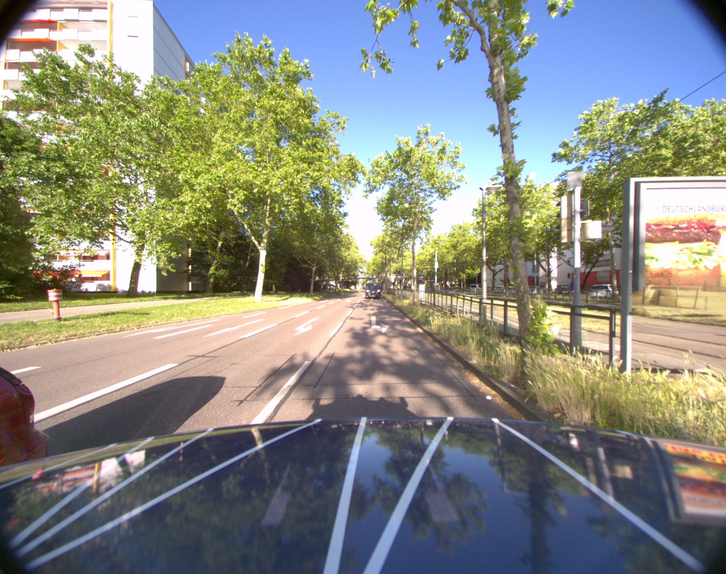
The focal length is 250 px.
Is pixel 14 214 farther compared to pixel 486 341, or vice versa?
pixel 14 214

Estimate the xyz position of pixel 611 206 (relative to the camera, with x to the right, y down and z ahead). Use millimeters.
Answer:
(17533, -5883, 18113)

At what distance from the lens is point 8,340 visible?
7584 millimetres

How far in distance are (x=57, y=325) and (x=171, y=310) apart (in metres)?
5.04

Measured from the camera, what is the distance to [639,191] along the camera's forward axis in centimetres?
315

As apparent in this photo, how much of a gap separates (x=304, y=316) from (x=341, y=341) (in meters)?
8.06

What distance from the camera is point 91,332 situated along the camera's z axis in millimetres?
9409

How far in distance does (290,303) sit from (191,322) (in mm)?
12695

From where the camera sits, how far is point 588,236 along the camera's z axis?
542cm

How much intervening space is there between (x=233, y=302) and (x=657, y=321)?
22606mm

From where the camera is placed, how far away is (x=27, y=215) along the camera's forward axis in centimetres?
1450

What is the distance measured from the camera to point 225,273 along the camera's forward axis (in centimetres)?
3562

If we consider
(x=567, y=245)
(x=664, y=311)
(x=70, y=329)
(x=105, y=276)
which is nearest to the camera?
(x=664, y=311)

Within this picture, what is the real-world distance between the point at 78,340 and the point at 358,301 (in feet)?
70.3

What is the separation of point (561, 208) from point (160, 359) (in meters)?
10.5

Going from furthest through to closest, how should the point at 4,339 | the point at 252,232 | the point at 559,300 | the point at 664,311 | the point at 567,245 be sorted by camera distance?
the point at 252,232
the point at 559,300
the point at 4,339
the point at 567,245
the point at 664,311

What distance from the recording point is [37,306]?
1367 centimetres

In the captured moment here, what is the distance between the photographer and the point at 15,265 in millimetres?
13733

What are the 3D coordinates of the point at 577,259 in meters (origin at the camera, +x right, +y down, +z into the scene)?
(4.60, -0.65, 5.48)

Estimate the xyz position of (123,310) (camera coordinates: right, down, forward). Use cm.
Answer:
(-1342, 116, 1419)

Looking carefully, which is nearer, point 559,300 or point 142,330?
point 142,330

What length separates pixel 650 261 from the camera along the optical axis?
314 cm

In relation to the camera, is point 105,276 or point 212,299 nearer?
point 212,299
